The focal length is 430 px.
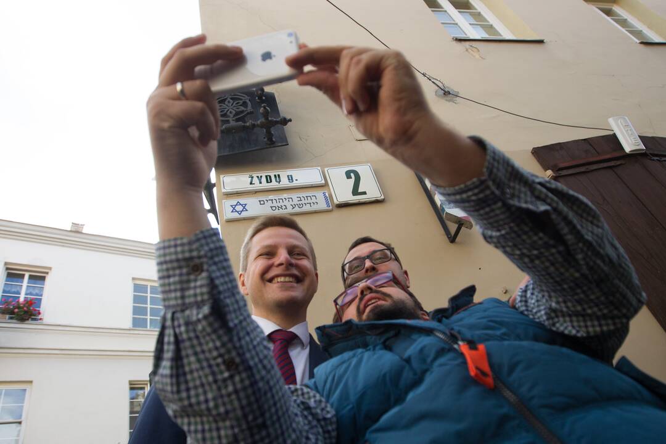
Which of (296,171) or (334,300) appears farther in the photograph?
(296,171)

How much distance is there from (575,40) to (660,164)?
94.7 inches

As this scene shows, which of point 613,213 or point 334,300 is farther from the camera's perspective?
point 613,213

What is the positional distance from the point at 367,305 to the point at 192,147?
3.16 ft

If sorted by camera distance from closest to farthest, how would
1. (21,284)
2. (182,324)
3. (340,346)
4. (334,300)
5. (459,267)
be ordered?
(182,324) < (340,346) < (334,300) < (459,267) < (21,284)

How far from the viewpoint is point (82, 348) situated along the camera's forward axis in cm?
956

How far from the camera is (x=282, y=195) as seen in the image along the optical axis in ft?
9.05

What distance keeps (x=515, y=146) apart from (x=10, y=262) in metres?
11.4

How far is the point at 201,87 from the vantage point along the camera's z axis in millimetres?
915

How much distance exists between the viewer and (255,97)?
330 cm

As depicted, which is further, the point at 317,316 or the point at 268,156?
the point at 268,156

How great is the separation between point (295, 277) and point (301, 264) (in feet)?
0.22

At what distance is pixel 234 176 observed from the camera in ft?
9.15

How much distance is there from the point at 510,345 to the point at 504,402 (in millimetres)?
166

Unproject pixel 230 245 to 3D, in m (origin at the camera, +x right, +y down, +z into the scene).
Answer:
(-0.59, 0.14, 2.46)

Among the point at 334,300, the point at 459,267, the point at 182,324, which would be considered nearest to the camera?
the point at 182,324

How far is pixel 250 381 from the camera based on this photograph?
802 millimetres

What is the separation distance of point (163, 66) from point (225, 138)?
2058mm

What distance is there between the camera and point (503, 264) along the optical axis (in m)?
2.67

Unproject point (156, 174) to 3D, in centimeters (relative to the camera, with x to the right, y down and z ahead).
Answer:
(-37, -10, 91)

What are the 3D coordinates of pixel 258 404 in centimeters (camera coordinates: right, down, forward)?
(-14, 34, 80)

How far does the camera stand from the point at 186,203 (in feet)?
2.93

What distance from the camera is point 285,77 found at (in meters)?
0.93
